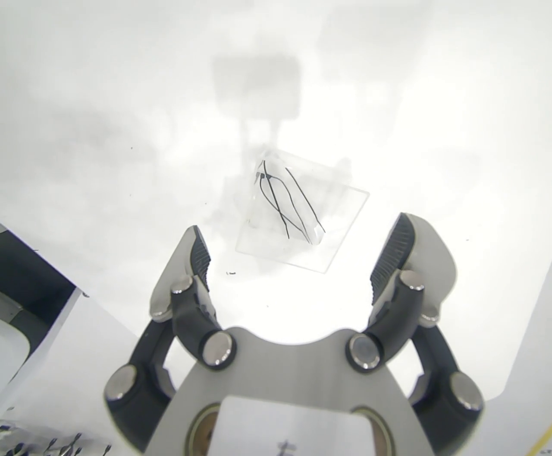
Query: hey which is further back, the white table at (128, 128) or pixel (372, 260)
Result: Pixel (372, 260)
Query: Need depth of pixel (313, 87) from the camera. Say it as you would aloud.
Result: One hundred fifty-five millimetres
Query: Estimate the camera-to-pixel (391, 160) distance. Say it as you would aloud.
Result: One hundred eighty-two millimetres
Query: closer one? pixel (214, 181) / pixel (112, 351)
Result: Pixel (214, 181)
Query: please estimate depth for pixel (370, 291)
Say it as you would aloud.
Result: Two hundred sixty-two millimetres
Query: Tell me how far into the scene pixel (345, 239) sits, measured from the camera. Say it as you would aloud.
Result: Two hundred twenty-two millimetres
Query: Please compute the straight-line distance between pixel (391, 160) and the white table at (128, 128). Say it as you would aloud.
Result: Two hundred thirty-eight millimetres
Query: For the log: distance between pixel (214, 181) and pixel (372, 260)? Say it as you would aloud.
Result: Two hundred three millimetres
